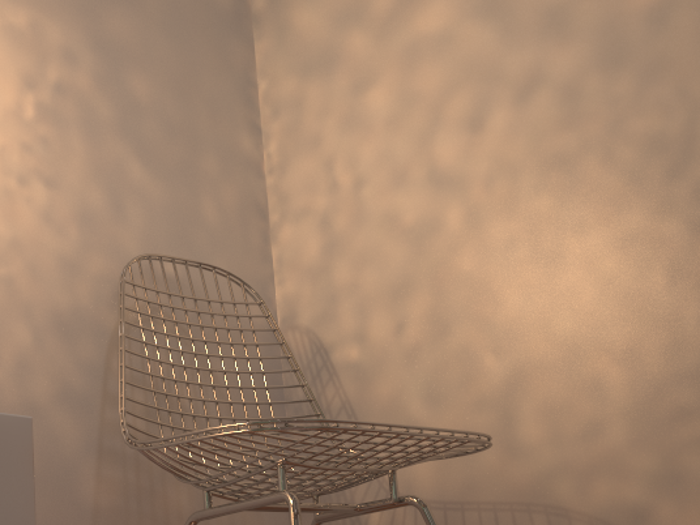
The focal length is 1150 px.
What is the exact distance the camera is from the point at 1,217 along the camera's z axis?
1927mm

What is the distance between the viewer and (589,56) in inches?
85.0

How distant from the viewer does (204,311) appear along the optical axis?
2.14 m

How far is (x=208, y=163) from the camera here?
2.42 m

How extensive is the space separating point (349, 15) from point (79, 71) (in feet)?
2.07

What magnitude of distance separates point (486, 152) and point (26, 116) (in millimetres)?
854

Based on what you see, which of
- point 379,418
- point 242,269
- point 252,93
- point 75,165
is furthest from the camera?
point 252,93

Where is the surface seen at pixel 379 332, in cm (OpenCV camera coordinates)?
(6, 14, 231)

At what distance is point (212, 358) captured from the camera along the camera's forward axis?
2.26 m

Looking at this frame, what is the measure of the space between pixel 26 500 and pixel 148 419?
2.13 ft

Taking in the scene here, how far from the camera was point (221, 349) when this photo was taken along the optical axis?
2.12 meters

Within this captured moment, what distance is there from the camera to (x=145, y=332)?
2.13 m

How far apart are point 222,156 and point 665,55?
909 millimetres

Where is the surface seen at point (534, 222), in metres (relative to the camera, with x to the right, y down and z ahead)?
(0.33, -0.07, 2.15)

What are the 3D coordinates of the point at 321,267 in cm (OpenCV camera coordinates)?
(-6, 1, 243)

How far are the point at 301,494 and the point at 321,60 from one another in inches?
40.9

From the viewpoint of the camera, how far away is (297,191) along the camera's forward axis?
2.51 m

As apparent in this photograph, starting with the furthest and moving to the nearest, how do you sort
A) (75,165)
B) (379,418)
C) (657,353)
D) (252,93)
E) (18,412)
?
(252,93), (379,418), (75,165), (657,353), (18,412)

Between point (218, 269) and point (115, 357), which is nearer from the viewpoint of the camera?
point (115, 357)

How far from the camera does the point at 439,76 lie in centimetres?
235

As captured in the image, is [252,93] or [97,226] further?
[252,93]

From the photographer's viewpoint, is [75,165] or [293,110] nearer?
[75,165]

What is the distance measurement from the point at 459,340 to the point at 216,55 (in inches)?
33.6
